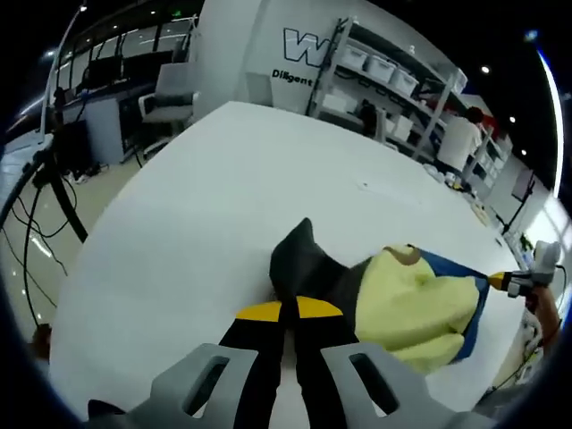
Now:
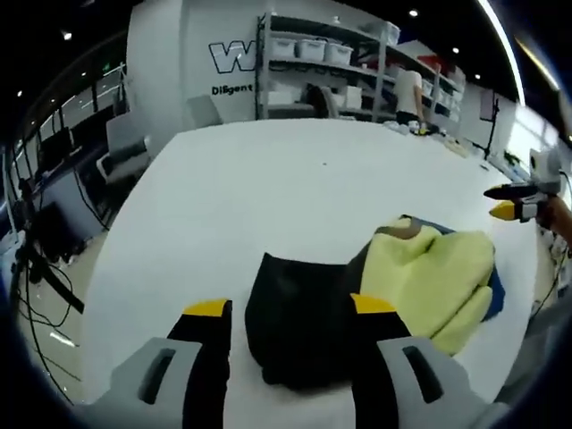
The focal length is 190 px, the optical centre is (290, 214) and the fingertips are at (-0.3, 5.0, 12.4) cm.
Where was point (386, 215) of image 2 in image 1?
[395, 240]
